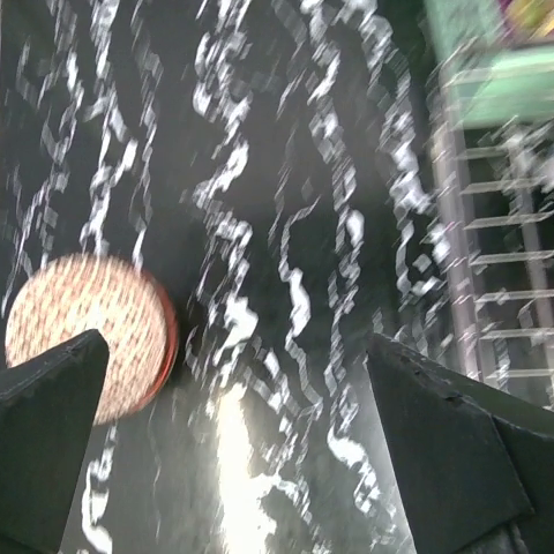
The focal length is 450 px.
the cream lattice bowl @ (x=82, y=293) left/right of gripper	Left
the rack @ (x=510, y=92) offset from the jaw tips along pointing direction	258 millimetres
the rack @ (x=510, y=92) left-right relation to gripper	Right
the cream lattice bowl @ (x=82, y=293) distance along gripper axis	121 millimetres
